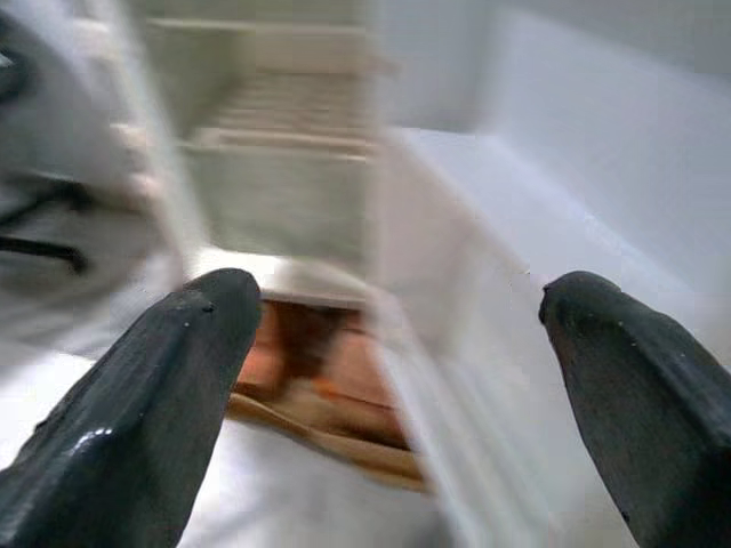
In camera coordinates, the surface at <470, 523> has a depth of 18 in.
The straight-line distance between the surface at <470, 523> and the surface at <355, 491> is 15 in.
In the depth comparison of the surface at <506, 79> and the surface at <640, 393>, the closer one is the surface at <640, 393>.
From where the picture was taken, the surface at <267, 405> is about 35 in away.
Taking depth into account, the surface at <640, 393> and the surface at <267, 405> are 35 in apart.
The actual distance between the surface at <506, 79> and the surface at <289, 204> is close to 20 in.
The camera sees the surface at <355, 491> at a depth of 32 in.
